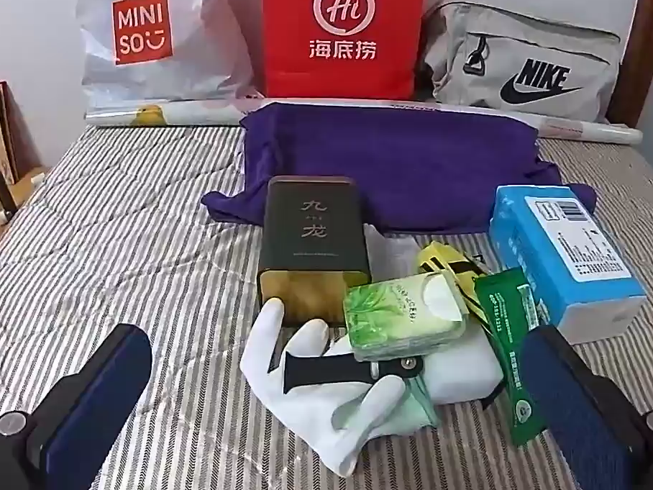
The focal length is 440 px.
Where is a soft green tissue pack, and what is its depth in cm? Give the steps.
Pixel: (418, 314)
Opposite edges: (347, 327), (465, 305)
Size in pixels = √((465 - 347)² + (327 - 305)²) = 120 px
Real size ≈ 7.7 cm
Distance = focal length · real size / size in pixels = 440 · 7.7 / 120 = 28.2 cm
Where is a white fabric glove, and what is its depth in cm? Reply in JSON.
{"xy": [334, 418], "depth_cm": 24.4}
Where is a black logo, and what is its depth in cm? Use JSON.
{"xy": [542, 77], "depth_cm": 60.6}
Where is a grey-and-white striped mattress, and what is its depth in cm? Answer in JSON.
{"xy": [202, 483], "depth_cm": 22.6}
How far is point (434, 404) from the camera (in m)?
0.273
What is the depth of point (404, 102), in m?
0.605
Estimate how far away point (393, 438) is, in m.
0.260
